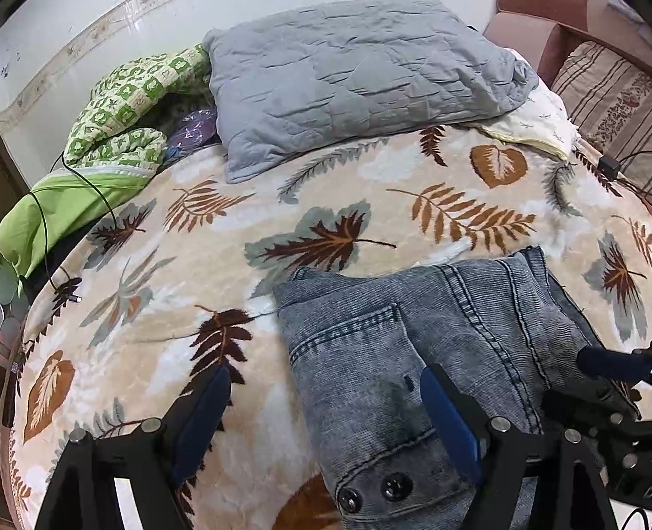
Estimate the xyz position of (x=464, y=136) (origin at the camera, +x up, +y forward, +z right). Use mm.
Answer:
(243, 434, 252)

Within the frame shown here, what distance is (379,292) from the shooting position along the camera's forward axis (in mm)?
180

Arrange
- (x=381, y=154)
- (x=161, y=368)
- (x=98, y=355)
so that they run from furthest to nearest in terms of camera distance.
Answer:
1. (x=381, y=154)
2. (x=98, y=355)
3. (x=161, y=368)

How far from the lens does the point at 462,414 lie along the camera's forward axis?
73mm

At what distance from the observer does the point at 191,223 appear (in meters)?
0.367

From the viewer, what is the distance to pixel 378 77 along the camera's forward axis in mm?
383

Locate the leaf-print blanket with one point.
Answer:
(151, 326)

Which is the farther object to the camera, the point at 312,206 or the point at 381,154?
the point at 381,154

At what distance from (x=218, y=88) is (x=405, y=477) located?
596mm

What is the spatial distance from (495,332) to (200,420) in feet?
0.528

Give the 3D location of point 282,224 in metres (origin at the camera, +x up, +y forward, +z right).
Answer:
(0.048, 0.329, -0.052)

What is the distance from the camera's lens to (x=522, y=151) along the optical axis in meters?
0.392

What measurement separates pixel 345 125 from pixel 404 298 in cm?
35.6

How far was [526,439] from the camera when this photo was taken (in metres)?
0.054

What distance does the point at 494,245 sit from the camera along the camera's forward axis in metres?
0.249

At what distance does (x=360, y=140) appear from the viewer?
17.97 inches

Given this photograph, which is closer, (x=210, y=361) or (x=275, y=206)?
(x=210, y=361)

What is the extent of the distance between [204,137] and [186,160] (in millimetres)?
91
